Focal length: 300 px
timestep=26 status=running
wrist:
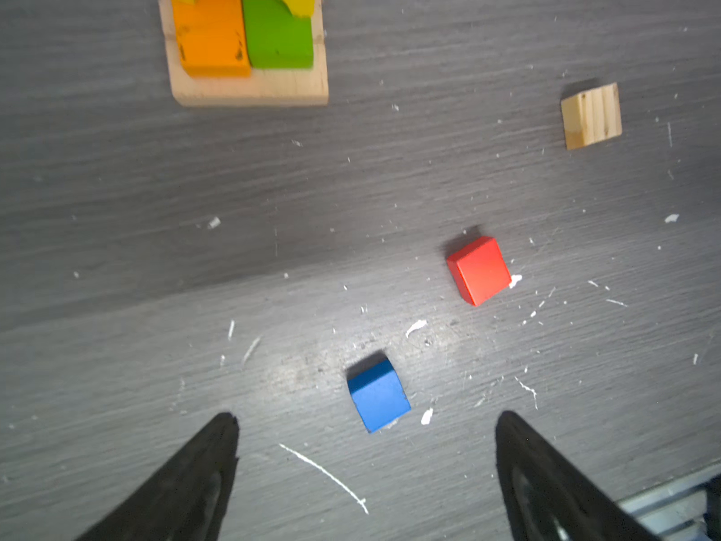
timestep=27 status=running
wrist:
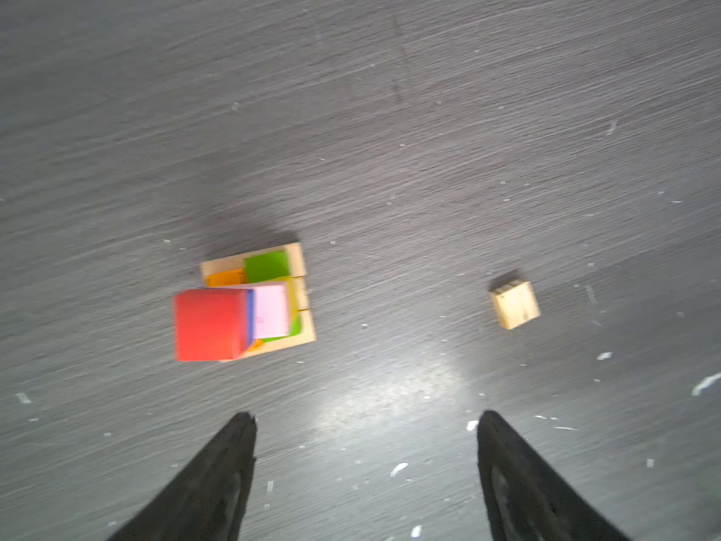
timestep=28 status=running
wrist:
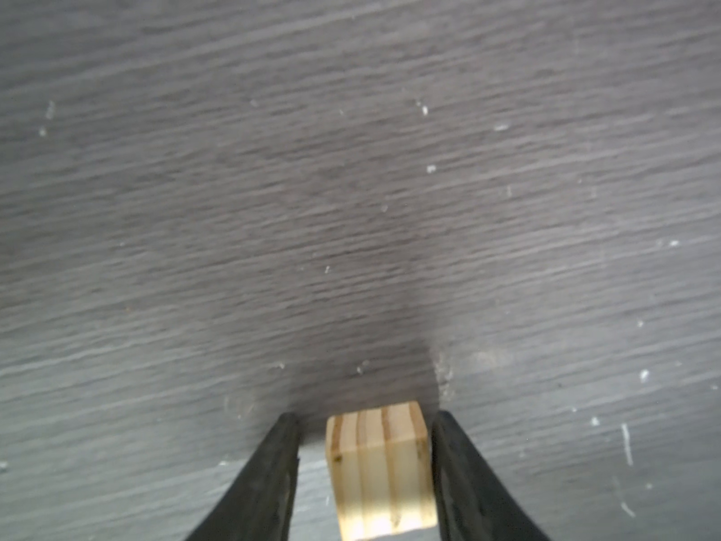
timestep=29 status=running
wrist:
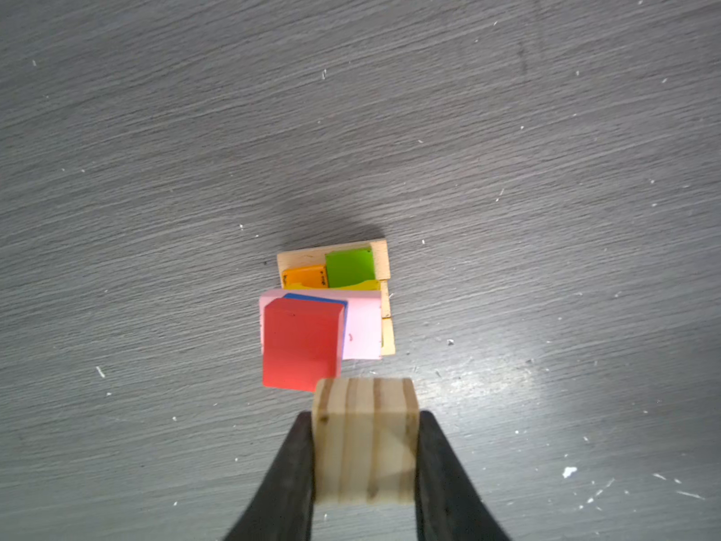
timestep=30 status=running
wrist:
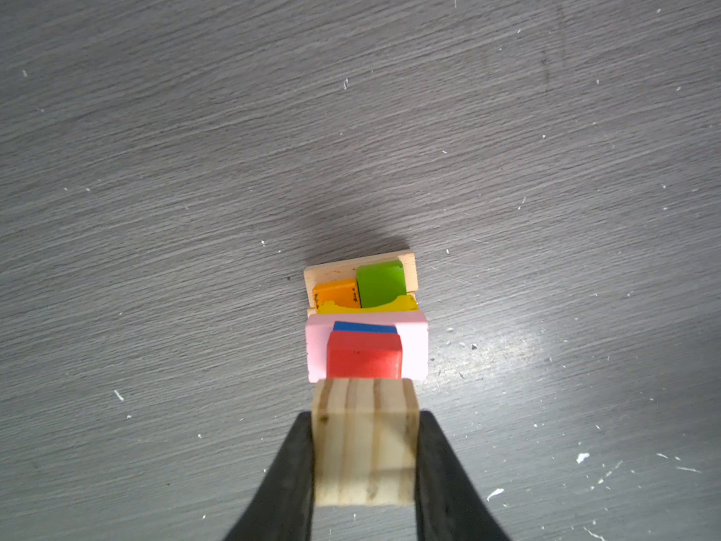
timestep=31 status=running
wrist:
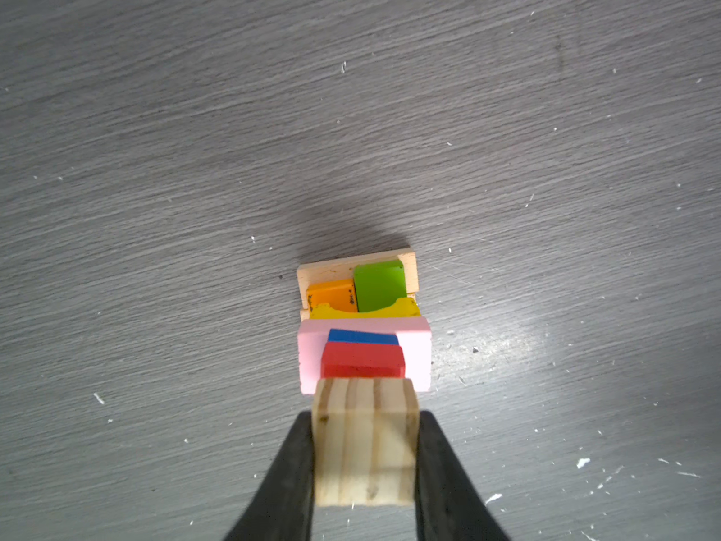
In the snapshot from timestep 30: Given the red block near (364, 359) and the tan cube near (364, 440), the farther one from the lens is the red block.
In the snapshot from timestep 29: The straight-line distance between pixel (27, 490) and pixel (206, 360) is 0.20 m.
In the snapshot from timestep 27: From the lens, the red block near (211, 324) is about 0.15 m away.
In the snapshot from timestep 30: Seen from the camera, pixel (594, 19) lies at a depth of 0.18 m.
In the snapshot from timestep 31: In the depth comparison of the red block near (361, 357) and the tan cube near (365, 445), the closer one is the tan cube.
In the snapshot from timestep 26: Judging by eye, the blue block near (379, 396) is 0.18 m from the camera.
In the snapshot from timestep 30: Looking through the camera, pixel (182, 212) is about 0.21 m away.
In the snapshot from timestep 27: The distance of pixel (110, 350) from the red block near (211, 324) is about 0.17 m.
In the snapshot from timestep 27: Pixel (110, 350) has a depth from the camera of 0.24 m.
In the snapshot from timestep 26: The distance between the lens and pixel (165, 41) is 0.15 m.
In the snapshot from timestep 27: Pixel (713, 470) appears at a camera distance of 0.30 m.
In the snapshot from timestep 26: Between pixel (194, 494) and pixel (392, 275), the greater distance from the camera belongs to pixel (392, 275).
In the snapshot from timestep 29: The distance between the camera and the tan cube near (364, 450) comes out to 0.08 m.
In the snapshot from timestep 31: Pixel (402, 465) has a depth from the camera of 0.08 m.
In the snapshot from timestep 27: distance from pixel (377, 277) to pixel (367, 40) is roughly 0.18 m
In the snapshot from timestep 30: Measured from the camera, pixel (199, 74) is 0.19 m away.
